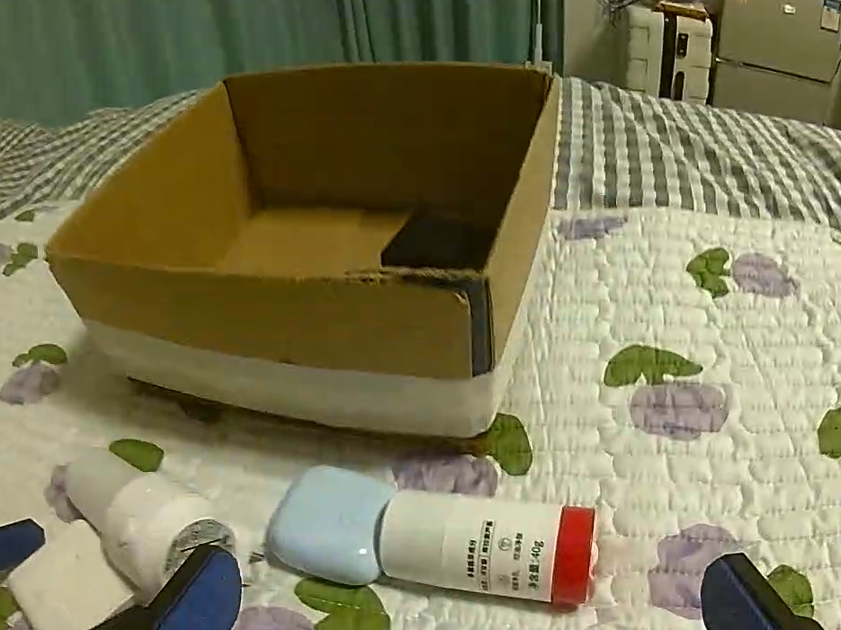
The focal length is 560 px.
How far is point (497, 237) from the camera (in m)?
0.179
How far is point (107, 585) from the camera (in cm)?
16.8
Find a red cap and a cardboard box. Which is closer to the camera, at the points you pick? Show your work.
Red cap: pixel (571, 589), depth ≈ 17.8 cm
Cardboard box: pixel (376, 150), depth ≈ 33.3 cm
Compare the depths: 17.8 < 33.3
Closer: red cap
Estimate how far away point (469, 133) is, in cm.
31.2
